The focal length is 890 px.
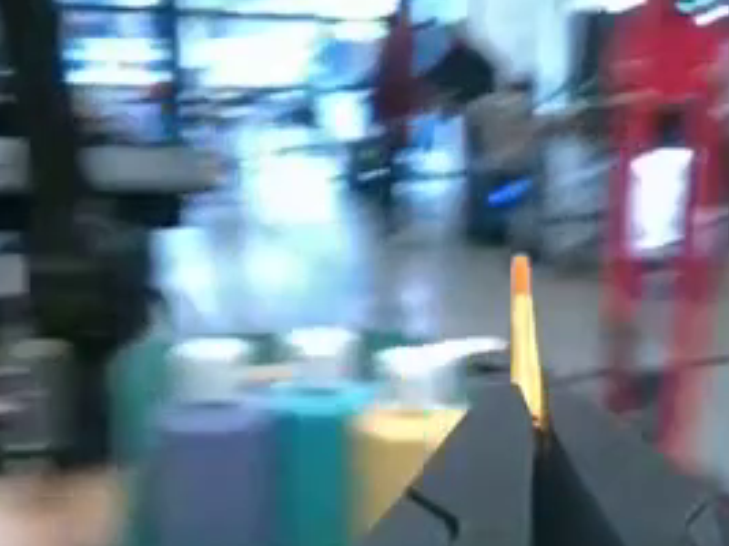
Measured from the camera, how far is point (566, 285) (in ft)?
15.03

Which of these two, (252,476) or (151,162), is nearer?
(252,476)

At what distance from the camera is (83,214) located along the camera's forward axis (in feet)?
2.05

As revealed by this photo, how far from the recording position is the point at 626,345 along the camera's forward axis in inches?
17.16

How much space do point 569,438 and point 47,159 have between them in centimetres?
57.6

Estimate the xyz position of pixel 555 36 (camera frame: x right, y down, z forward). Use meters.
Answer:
(1.075, -1.316, 4.854)

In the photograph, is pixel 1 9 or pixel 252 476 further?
pixel 1 9

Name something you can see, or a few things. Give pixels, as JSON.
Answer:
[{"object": "brush", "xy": [525, 334]}]

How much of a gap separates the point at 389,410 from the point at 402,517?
319 millimetres

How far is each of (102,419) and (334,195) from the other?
477.3 cm

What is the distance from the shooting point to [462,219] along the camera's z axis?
5149 millimetres

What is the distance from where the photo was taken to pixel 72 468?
65.6cm

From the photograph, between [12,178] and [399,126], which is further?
[399,126]

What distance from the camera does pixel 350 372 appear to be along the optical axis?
0.43 m

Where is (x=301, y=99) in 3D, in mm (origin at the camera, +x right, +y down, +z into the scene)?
(-355, -1031, 5351)

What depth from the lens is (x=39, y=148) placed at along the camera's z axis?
1.986 feet

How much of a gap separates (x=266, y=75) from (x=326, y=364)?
509.1cm

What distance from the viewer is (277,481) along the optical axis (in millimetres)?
405
